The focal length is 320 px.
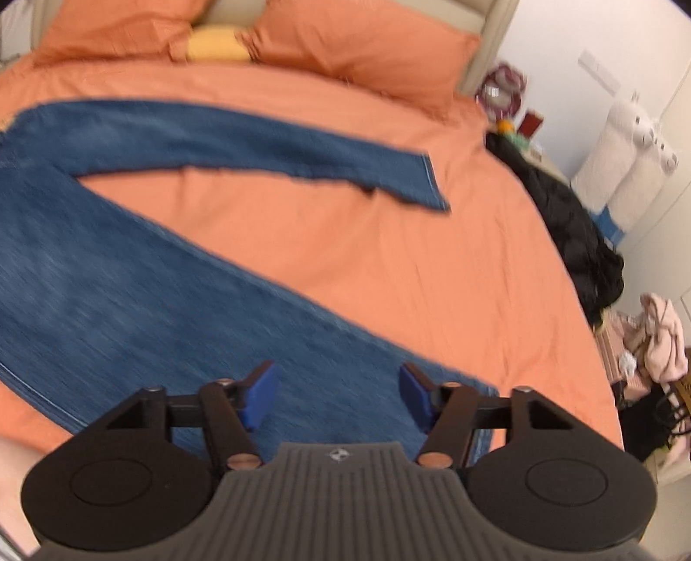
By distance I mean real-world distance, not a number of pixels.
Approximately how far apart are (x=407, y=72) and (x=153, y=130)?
0.688 m

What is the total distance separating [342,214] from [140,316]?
287 millimetres

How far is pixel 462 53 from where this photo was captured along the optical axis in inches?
31.79

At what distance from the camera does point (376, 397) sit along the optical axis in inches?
11.30

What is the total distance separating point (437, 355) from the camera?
0.343 metres

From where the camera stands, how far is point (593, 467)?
0.043 metres

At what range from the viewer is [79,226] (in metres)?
0.287

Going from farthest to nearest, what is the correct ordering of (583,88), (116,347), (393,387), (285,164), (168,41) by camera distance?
(583,88), (168,41), (285,164), (393,387), (116,347)

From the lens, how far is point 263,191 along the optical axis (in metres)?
0.419

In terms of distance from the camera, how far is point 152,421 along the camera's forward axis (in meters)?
0.067

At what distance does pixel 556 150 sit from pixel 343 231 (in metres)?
1.529

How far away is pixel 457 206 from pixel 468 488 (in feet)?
1.815

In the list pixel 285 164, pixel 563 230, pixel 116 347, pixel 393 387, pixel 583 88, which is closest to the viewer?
pixel 116 347

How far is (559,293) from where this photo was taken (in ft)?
1.652

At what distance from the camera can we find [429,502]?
0.043 meters

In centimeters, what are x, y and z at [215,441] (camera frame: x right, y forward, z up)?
(-2.9, 6.1, -3.6)

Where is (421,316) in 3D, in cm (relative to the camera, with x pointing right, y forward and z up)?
(8.8, 36.8, -4.2)

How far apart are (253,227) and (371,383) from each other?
8.91 inches

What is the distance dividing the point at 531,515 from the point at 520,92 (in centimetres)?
149.2

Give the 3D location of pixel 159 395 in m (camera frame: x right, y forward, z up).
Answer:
(-0.054, 0.078, -0.033)

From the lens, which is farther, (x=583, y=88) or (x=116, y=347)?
(x=583, y=88)

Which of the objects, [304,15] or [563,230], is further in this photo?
[563,230]

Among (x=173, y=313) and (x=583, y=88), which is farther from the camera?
(x=583, y=88)
